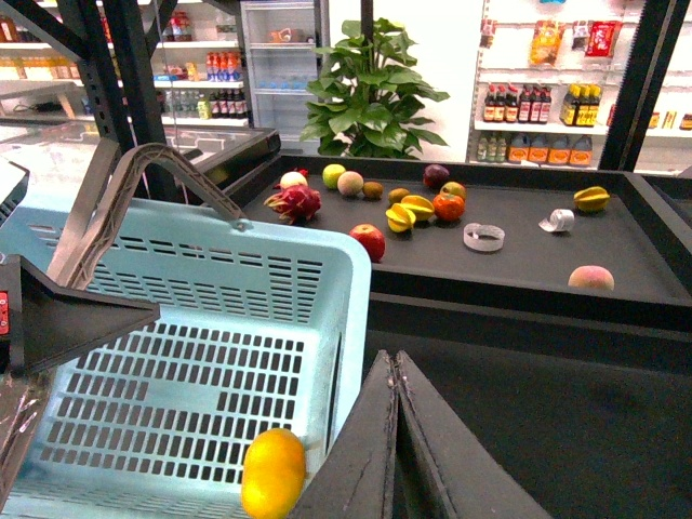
Suppose a lens blur is added that grows stronger with distance from the camera. Which of the handle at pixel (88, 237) or the dragon fruit at pixel (296, 202) would be more blurred?
Answer:
The dragon fruit
Pulling the handle toward the side edge of the photo it's farthest from: left or right?
Answer:
Right
If this photo were rotated 90 degrees counterclockwise, would the dragon fruit at pixel (296, 202) be above or below the handle?
Answer:
Above
